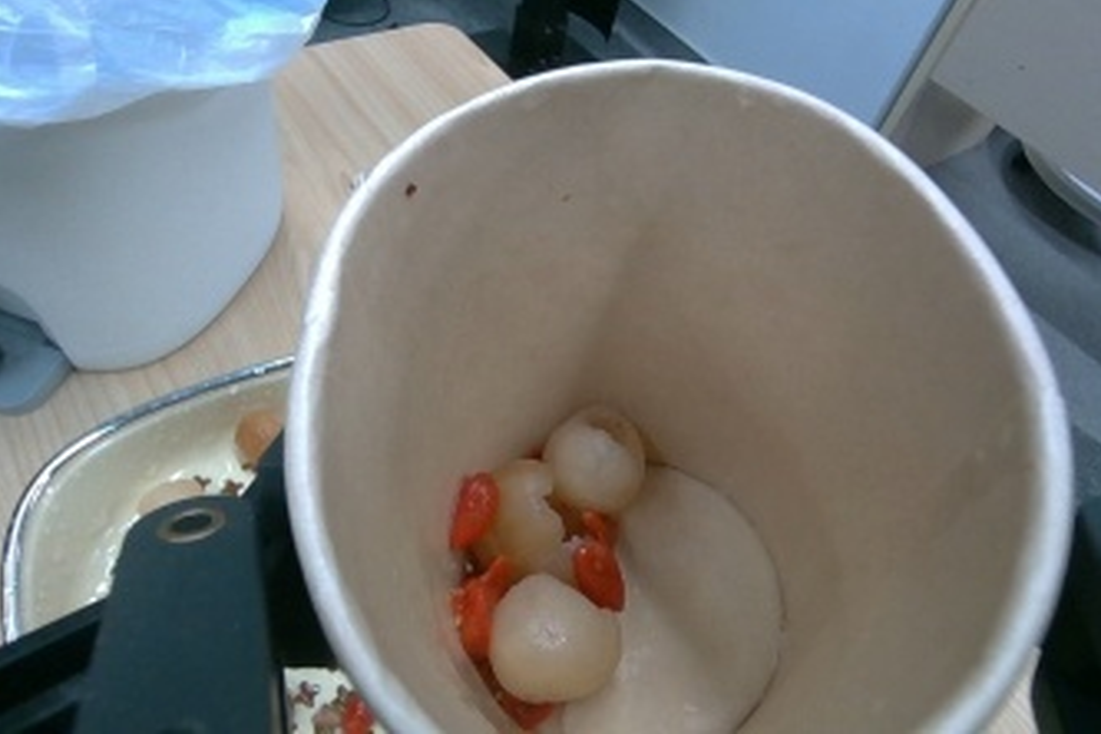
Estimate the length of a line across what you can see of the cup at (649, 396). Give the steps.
Real size ≈ 7.3 cm
Opposite edges: (292, 396), (1059, 396)
Apparent size = 1059 - 292 = 767 px
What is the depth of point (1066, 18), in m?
1.152
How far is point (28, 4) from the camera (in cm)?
21.1
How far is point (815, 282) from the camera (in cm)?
9.8
